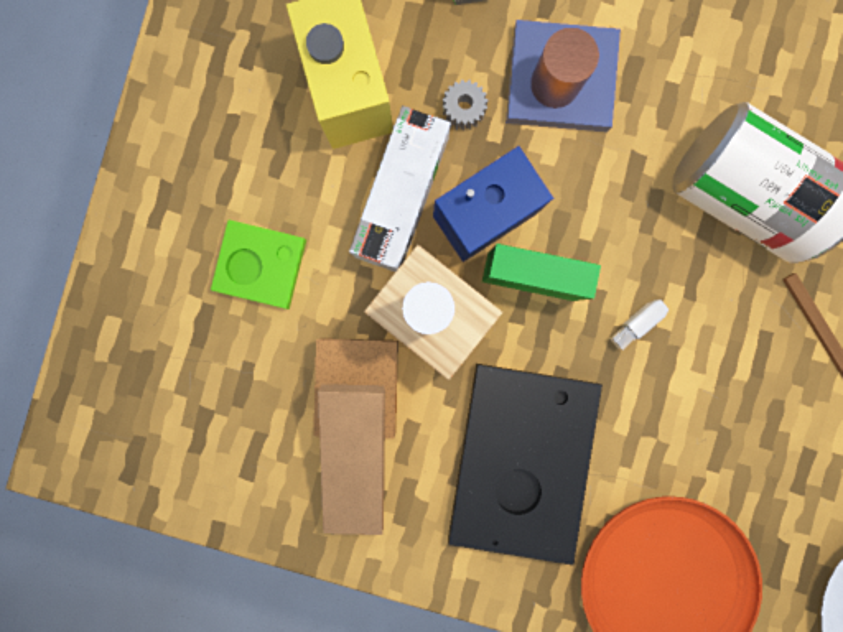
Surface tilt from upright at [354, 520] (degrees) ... 72
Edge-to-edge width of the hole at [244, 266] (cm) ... 3
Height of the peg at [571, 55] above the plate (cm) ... 4
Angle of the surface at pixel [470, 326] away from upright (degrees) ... 90
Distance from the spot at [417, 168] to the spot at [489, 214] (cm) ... 7
